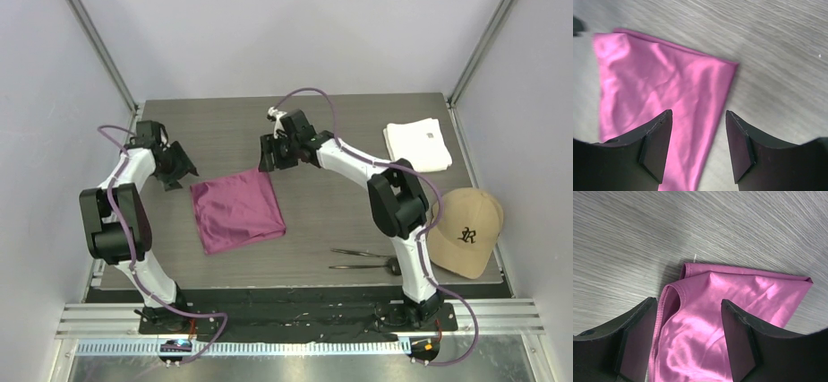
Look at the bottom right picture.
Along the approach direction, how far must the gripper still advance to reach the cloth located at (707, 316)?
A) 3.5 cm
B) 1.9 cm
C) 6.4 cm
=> A
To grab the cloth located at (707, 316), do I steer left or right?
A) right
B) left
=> A
